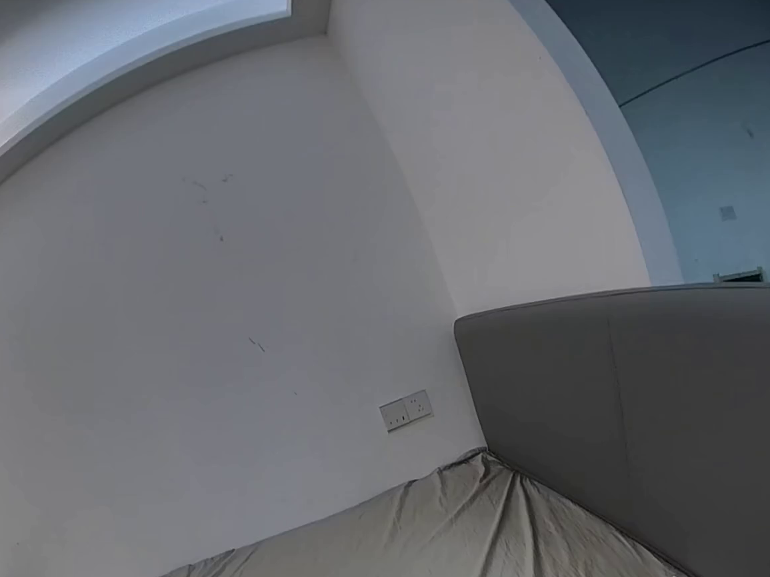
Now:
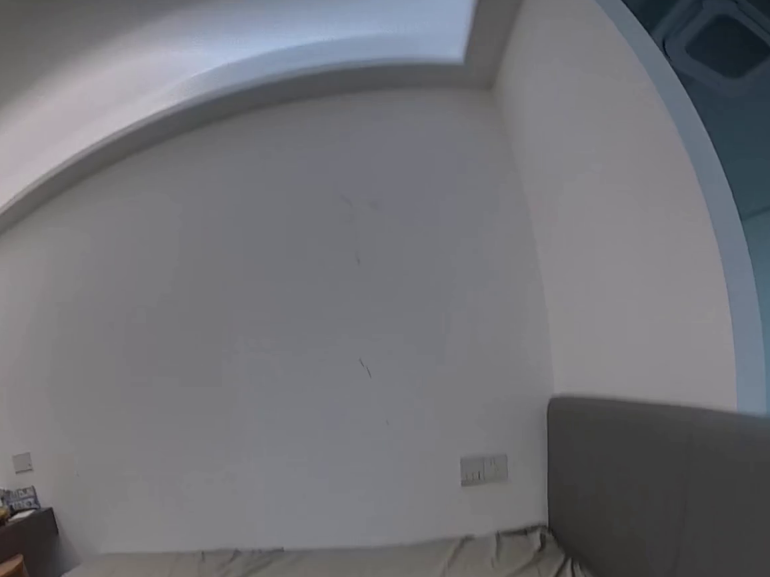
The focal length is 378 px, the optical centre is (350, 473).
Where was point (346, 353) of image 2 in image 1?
[234, 335]
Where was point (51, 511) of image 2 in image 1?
out of view
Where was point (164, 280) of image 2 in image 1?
[37, 320]
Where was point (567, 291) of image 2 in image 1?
[443, 209]
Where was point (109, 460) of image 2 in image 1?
[41, 517]
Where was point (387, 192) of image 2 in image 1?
[235, 161]
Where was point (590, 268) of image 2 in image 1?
[460, 180]
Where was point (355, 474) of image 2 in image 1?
[279, 454]
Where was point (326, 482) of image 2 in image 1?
[253, 471]
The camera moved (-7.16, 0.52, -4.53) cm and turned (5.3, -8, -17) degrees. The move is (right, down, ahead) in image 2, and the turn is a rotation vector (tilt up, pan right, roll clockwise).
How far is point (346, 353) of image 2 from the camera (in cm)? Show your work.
Same point in image 1: (234, 335)
Lens distortion: too large to triangulate
Depth by eye ≈ 128.0 cm
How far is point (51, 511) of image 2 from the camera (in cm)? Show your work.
Same point in image 1: out of view, so can't triangulate
Depth by eye ≈ 152.1 cm
